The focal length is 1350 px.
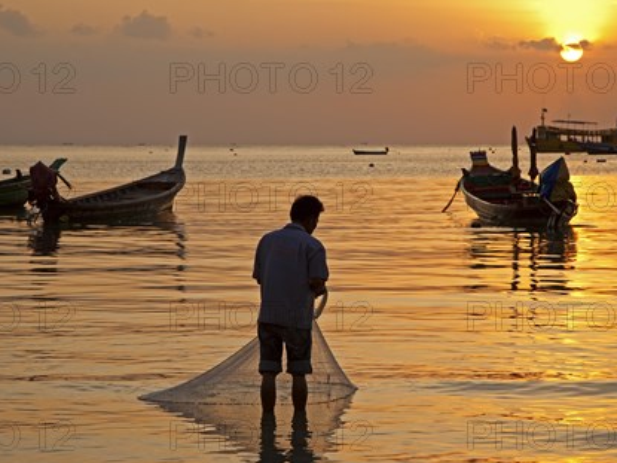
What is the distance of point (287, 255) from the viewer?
34.7 ft

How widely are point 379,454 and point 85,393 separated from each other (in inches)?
144

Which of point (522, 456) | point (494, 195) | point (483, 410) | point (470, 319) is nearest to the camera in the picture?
point (522, 456)

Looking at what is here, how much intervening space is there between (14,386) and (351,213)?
1512 inches

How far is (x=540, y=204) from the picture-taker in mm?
40127

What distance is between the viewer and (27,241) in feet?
114

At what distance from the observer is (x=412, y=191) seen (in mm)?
77359

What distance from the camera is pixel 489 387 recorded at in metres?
13.1

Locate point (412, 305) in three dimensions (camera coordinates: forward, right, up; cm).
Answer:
(2027, 157, -112)

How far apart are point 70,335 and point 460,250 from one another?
16.7 meters

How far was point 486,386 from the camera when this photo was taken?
13195 millimetres

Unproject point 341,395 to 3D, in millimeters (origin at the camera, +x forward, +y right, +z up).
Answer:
(12452, 303, -1515)

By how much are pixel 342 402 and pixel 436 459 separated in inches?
91.0

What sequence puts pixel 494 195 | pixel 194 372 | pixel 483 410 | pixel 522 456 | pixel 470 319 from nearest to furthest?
pixel 522 456
pixel 483 410
pixel 194 372
pixel 470 319
pixel 494 195

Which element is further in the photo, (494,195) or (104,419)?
(494,195)

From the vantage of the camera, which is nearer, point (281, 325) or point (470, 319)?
point (281, 325)

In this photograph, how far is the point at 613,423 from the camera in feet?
37.4

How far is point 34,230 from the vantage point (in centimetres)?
3979

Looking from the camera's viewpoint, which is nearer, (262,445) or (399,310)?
(262,445)

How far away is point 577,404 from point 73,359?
571 cm

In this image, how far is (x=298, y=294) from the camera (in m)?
10.6

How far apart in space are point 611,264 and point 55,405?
18.7 metres

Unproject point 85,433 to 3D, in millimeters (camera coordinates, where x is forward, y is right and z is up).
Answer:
(10884, -1804, -1636)
